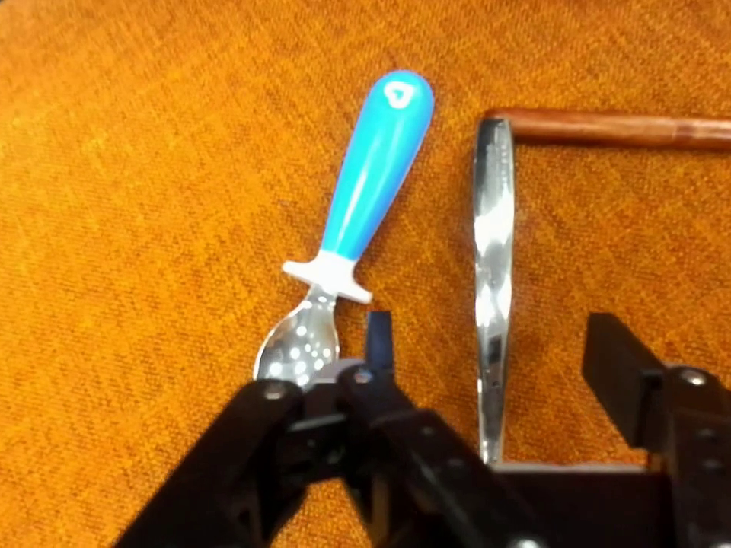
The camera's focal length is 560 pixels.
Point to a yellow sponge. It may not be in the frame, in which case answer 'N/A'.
N/A
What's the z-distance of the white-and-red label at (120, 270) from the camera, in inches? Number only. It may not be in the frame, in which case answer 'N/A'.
N/A
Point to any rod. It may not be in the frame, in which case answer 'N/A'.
(697, 130)
